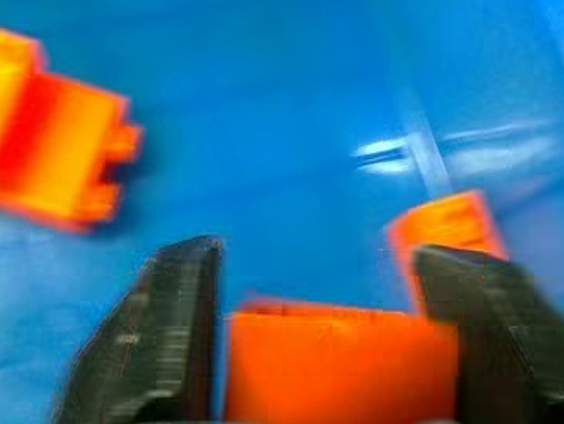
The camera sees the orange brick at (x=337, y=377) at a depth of 81 millimeters.
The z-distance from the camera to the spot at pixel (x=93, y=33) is 171 millimeters.
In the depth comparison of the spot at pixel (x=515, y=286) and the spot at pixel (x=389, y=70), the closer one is the spot at pixel (x=515, y=286).
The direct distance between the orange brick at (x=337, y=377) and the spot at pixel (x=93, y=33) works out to 128 millimeters.
